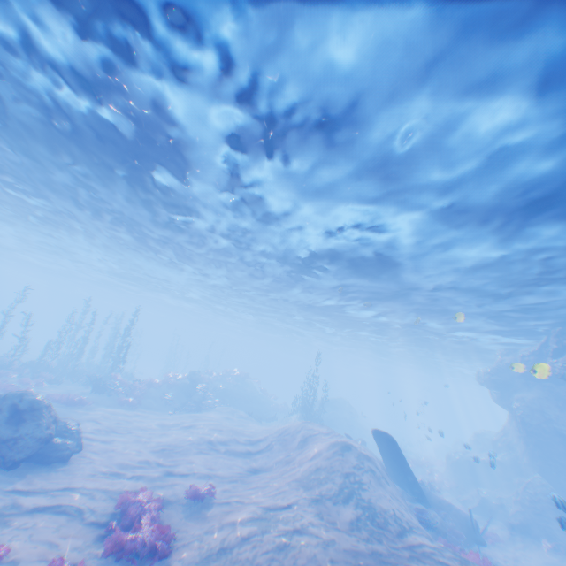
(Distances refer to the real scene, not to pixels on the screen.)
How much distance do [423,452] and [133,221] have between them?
51024 mm

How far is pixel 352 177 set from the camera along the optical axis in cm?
1023

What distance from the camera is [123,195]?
52.5ft

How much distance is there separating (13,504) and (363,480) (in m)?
11.5

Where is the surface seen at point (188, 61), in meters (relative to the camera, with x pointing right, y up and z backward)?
(-2.55, 5.99, -7.65)

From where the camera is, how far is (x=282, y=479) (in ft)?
39.8

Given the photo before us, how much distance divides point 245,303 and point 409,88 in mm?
31024

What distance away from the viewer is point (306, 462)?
13.0 metres

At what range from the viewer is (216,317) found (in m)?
55.8

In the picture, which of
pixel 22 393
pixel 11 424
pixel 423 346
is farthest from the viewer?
pixel 423 346

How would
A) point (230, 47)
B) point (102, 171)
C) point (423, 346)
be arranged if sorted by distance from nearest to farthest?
point (230, 47) → point (102, 171) → point (423, 346)

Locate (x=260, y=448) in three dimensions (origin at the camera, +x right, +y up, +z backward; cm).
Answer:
(-135, -991, -1691)

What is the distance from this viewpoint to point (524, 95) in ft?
21.2

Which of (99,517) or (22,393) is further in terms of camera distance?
(22,393)

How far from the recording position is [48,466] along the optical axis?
11.0m

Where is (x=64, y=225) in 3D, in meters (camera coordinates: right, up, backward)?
(-18.66, 4.86, -24.12)

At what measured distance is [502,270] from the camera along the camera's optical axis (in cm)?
1359

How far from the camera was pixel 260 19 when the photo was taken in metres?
6.31

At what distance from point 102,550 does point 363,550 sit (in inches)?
272

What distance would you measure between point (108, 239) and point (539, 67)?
27747 millimetres

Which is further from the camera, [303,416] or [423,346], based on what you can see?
[423,346]

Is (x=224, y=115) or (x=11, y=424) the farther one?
(x=11, y=424)

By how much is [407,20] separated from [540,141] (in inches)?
188
